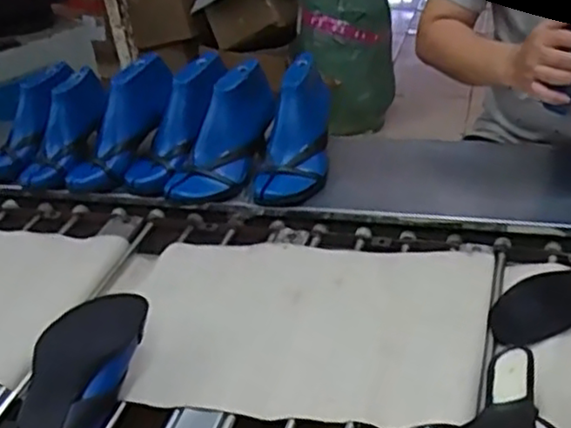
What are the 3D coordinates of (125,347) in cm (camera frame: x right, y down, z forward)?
(-17.6, 14.8, 76.9)

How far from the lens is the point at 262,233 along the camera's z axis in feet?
3.363

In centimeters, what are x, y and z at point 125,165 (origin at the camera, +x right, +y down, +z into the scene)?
(-26.3, -8.0, 114.6)

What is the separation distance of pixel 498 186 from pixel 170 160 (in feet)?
1.844

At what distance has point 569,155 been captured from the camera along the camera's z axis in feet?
3.714

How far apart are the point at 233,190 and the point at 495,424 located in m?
0.576

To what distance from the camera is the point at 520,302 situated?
84.1 cm

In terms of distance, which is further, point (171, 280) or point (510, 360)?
point (171, 280)

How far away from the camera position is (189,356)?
0.819m

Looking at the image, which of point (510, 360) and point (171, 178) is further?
point (171, 178)

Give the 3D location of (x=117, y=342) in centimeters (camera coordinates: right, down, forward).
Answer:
(-18.4, 14.1, 76.4)

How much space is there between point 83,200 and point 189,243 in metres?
0.228

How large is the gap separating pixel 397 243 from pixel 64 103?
61.2 cm

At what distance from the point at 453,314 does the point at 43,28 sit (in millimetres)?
1954

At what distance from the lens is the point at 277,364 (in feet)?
2.621

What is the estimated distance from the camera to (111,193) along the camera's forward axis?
1131 mm

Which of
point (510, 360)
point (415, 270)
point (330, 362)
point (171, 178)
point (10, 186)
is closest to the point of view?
point (510, 360)

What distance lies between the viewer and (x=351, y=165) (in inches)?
46.54

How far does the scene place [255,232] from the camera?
40.33 inches

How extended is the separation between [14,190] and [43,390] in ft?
1.889

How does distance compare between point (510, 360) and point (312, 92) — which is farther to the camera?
point (312, 92)

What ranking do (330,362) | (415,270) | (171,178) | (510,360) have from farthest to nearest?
(171,178)
(415,270)
(330,362)
(510,360)

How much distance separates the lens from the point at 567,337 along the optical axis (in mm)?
788
